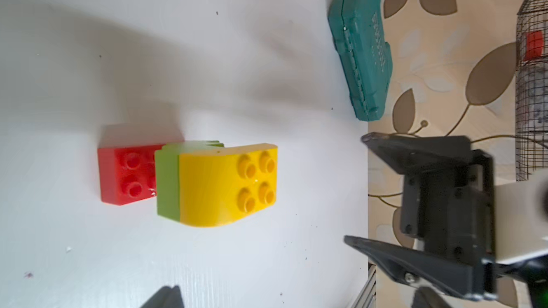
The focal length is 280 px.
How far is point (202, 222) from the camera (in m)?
0.13
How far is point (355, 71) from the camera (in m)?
0.51
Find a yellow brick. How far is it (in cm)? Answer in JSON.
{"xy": [228, 177], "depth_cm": 13.2}
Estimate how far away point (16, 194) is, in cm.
13.7
